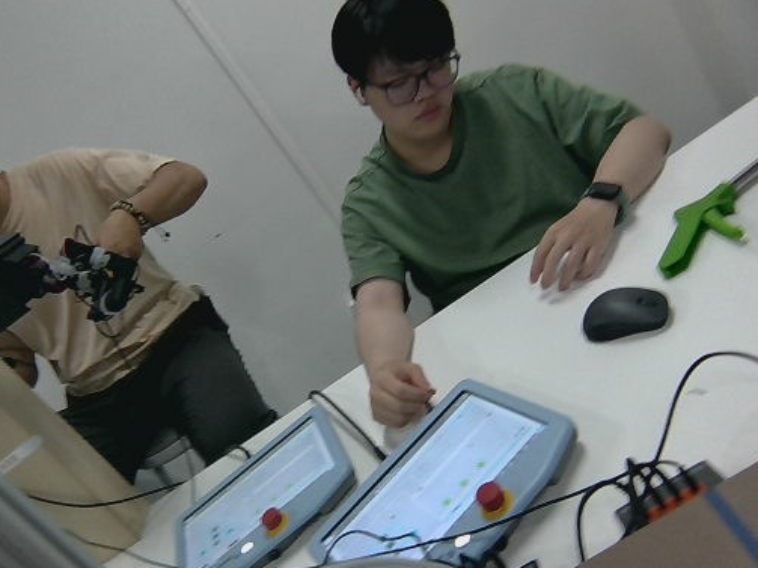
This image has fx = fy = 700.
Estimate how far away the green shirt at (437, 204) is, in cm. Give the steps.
Real size ≈ 51.2 cm
Endpoints: (351, 266), (596, 92)
Size in pixels = √((596 - 351)² + (266 - 92)²) = 301 px
Distance = focal length · real size / size in pixels = 700 · 51.2 / 301 = 119.1 cm
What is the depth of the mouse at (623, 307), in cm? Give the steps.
Real size ≈ 6.0 cm
Endpoints: (619, 287), (629, 333)
Size in pixels = √((629 - 619)² + (333 - 287)²) = 47 px
Distance = focal length · real size / size in pixels = 700 · 6.0 / 47 = 89.4 cm
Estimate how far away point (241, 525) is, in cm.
99.0
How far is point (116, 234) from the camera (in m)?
1.316
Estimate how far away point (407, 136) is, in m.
1.179
